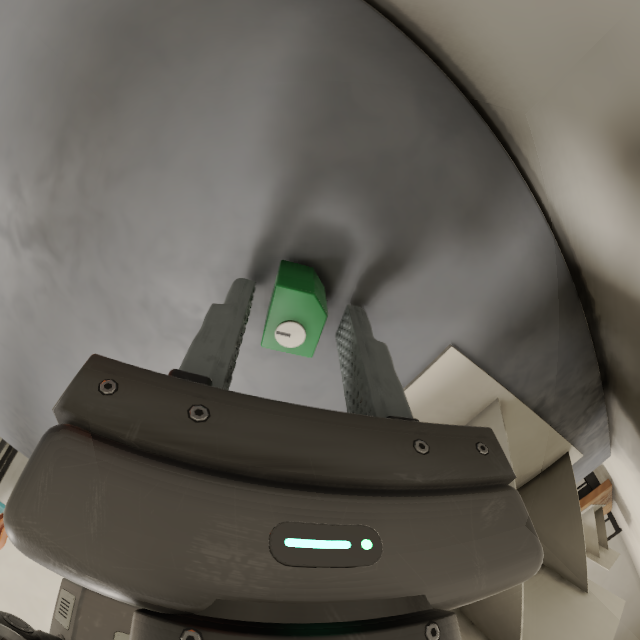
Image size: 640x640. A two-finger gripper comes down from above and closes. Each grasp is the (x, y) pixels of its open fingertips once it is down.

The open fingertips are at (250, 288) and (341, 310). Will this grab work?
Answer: Yes

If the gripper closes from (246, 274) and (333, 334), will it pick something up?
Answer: Yes

